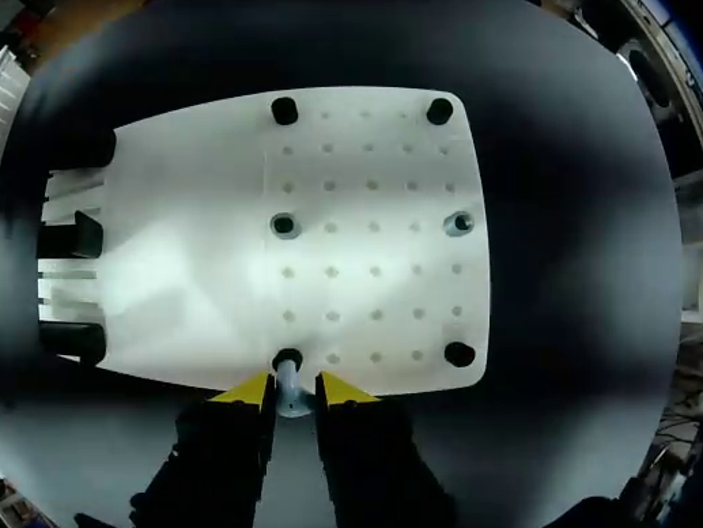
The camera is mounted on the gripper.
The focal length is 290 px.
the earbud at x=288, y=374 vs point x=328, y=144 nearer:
the earbud at x=288, y=374
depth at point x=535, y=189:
14.7 cm
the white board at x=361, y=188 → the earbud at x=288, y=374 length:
8.8 cm
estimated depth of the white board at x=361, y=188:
13.3 cm
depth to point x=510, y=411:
13.8 cm
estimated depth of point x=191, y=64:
14.0 cm
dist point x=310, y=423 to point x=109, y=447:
15.8 cm
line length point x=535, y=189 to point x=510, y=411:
13.2 cm
